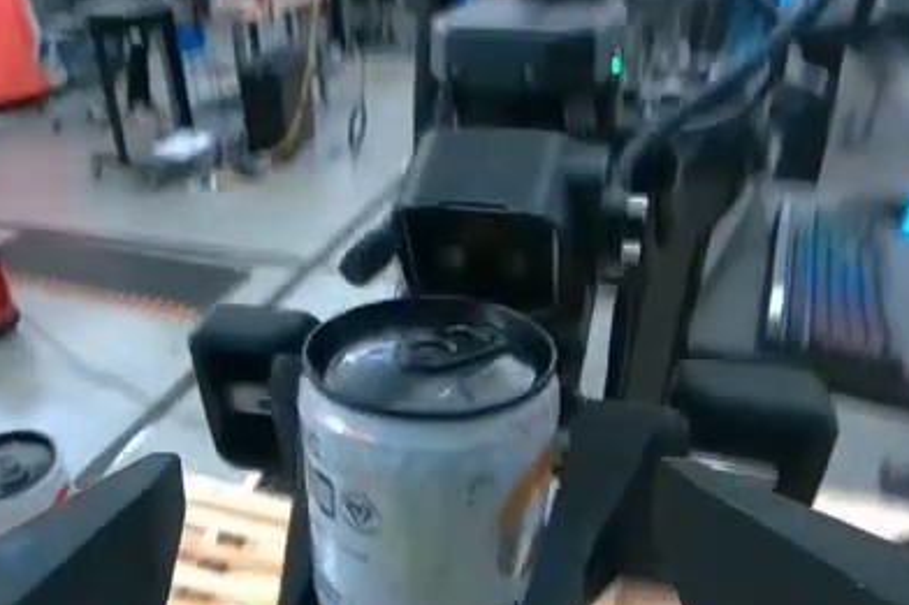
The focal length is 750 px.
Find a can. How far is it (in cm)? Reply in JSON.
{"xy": [430, 511], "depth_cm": 14.7}
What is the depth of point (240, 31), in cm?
486.3
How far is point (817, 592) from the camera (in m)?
0.07
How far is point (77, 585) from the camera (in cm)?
7.4
